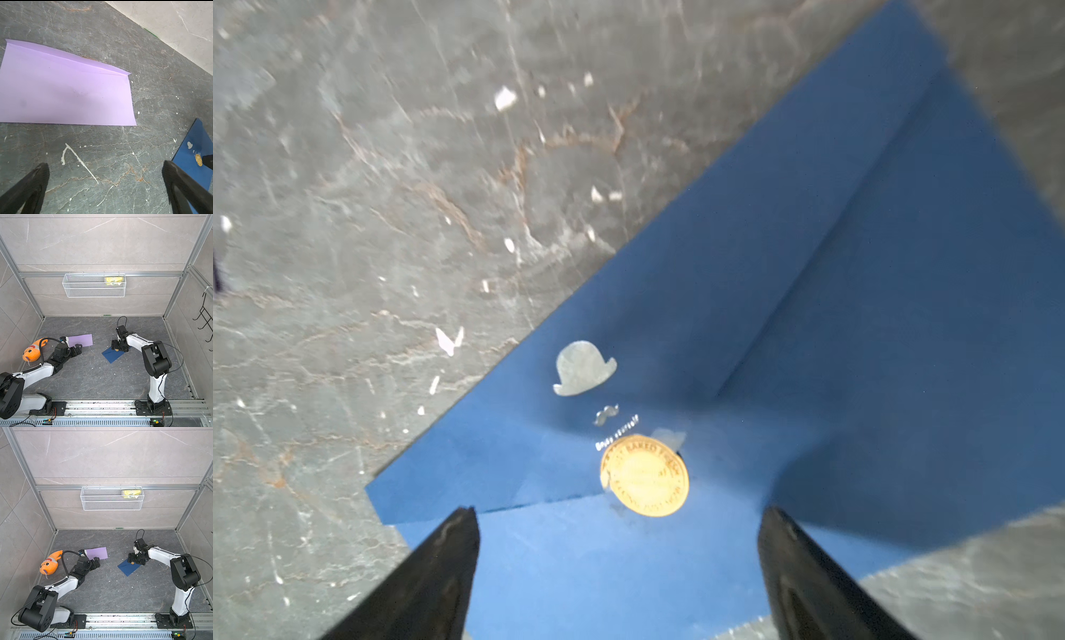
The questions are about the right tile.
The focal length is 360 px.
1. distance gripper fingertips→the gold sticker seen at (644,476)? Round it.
About 2 centimetres
